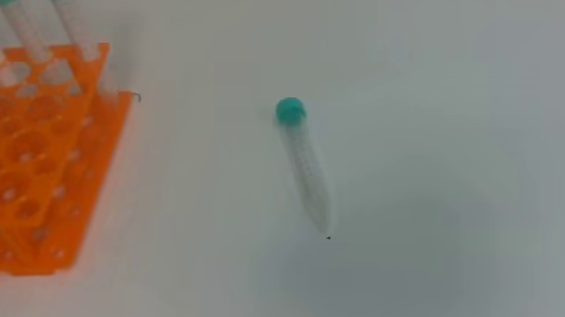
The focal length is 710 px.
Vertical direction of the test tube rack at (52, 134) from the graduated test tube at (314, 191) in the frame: up
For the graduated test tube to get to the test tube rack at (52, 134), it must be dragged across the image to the left.
